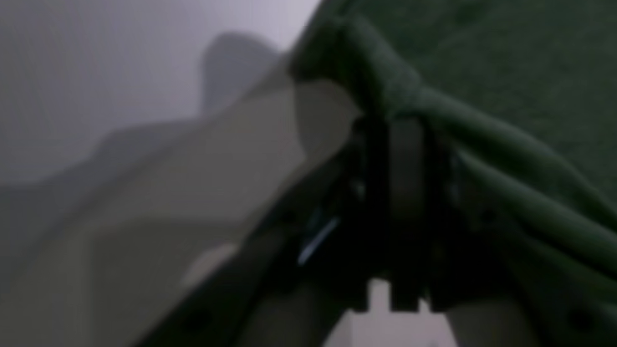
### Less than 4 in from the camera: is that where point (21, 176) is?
no

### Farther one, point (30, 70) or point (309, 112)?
point (309, 112)

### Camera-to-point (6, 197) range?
5.3 in

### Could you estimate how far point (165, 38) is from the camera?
5.4 in

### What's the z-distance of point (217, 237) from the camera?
6.0 in

